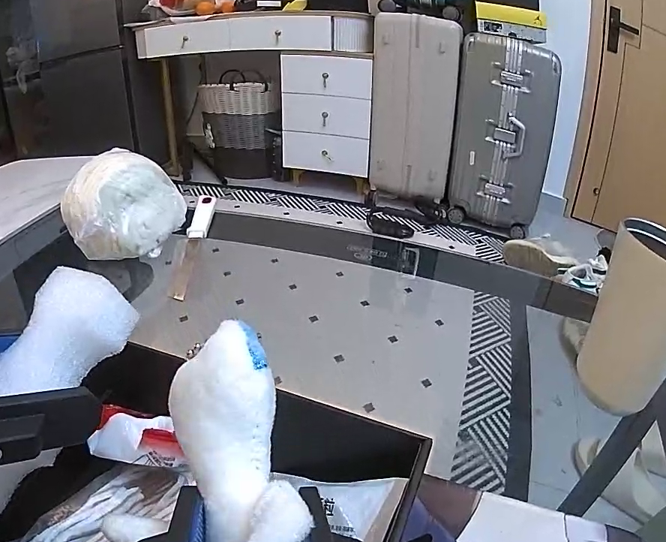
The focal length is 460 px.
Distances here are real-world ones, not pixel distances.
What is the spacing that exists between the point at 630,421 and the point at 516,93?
55.00 inches

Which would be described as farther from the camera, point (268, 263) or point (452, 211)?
point (452, 211)

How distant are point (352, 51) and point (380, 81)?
0.156 metres

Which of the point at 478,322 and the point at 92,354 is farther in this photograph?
the point at 478,322

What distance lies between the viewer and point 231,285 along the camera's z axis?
1.329 ft

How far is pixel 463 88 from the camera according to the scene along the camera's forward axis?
1489 millimetres

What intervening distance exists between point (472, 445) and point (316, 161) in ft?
5.362

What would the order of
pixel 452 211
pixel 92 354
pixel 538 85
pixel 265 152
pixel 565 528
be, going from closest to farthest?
pixel 92 354 < pixel 565 528 < pixel 538 85 < pixel 452 211 < pixel 265 152

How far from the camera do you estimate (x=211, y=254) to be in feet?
1.477

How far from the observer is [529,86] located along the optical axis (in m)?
1.381

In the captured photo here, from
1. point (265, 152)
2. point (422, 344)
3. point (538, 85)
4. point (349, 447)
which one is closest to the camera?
point (349, 447)

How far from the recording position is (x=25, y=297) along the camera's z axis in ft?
1.280

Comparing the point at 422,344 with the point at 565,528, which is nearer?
the point at 565,528

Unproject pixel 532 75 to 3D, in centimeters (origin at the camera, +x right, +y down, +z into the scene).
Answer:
(68.3, -69.0, 135.6)

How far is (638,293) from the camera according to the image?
254 mm

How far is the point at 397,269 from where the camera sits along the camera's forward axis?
0.453m

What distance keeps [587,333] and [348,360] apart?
18.9cm

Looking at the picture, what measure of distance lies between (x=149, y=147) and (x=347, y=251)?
71.69 inches

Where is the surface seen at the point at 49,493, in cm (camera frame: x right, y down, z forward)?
(-14.1, 10.7, 17.9)

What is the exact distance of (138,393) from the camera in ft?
0.691

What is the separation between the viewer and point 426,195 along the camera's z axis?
1.719 metres

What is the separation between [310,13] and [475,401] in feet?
5.260

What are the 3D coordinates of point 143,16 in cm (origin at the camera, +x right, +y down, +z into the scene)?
(-74.4, -119.3, 171.0)
